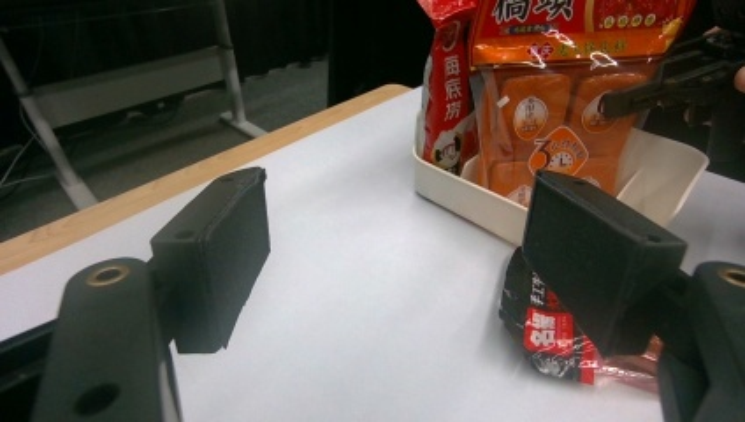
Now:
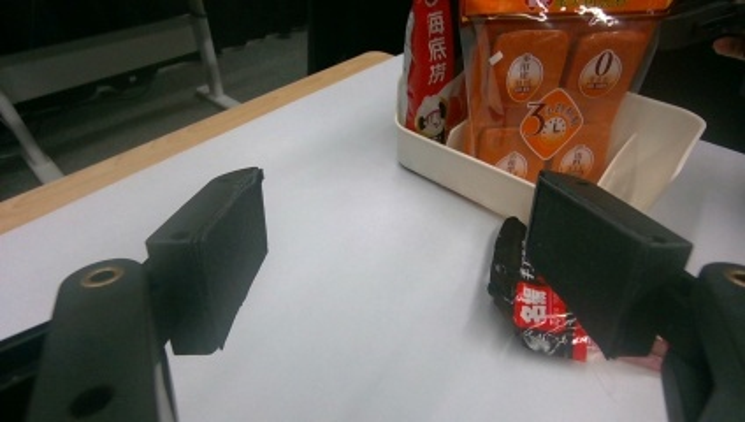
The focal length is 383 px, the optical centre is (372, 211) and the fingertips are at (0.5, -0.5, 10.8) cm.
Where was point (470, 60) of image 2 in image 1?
[479, 102]
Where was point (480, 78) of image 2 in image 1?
[489, 118]
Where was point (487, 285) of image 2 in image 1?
[498, 309]
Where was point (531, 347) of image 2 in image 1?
[541, 370]
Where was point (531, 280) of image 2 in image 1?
[541, 306]
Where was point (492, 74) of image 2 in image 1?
[500, 115]
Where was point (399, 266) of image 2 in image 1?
[415, 288]
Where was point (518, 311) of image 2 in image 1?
[527, 335]
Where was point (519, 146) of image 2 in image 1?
[528, 179]
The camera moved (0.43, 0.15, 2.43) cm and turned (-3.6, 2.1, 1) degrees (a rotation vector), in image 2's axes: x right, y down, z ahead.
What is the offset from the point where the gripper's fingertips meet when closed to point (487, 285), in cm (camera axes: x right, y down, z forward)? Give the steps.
Match in image 1: (498, 309)
Lens distortion: small
Corrected for the turn = (498, 309) rotated by (3.6, -2.1, -1) degrees = (482, 281)
Parallax in x = 482 - 487 = -5 px, too small to triangulate
Estimated depth ≈ 27.1 cm
Right of the camera = (x - centre x) × depth / focal length = (487 - 372) × 27.1 / 383 = 8.1 cm
Down from the camera = (y - centre y) × depth / focal length = (285 - 211) × 27.1 / 383 = 5.2 cm
From the fingertips = (right, down, depth) - fingertips = (8.1, 5.2, 27.1) - (0.5, -0.5, 10.8) = (7.6, 5.7, 16.3) cm
Between the fingers? no
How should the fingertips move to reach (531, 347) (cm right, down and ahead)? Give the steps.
Match in image 1: (541, 370)
Lens distortion: small, but the parallax is too slight for a reliable depth
Estimated depth ≈ 24.6 cm
Right of the camera = (x - centre x) × depth / focal length = (531 - 372) × 24.6 / 383 = 10.2 cm
Down from the camera = (y - centre y) × depth / focal length = (347 - 211) × 24.6 / 383 = 8.7 cm
From the fingertips = (right, down, depth) - fingertips = (10.2, 8.7, 24.6) - (0.5, -0.5, 10.8) = (9.7, 9.2, 13.8) cm
Between the fingers? no
